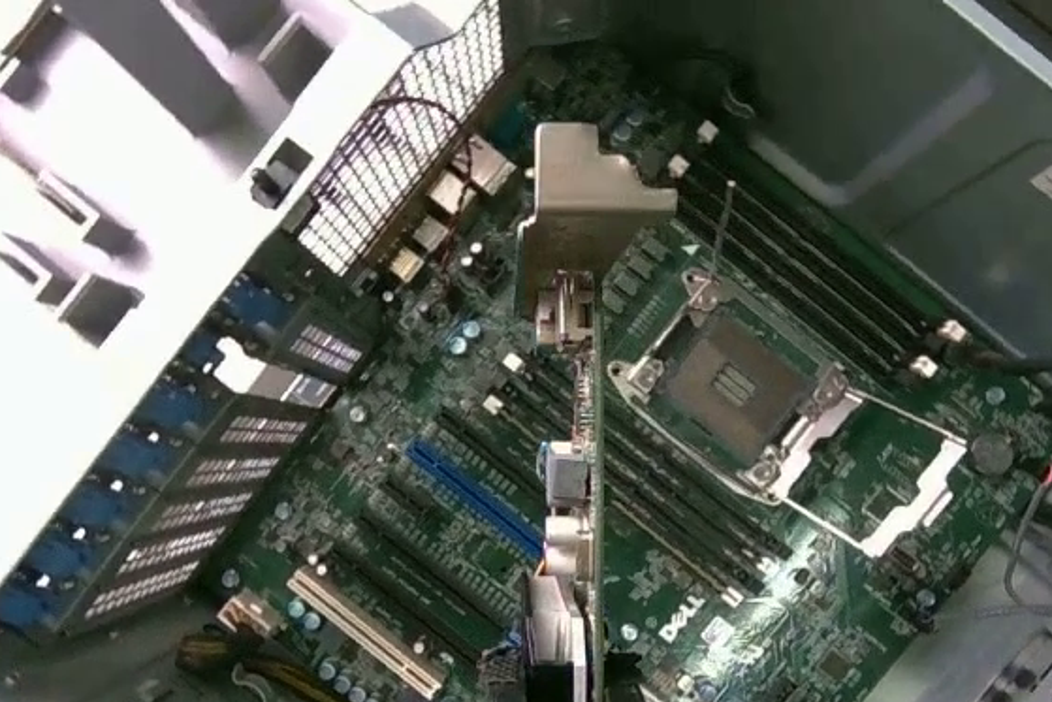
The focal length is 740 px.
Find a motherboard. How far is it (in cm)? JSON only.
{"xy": [770, 584], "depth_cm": 35.1}
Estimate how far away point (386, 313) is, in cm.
35.4
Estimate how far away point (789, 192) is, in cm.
34.9
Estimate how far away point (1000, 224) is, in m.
0.28
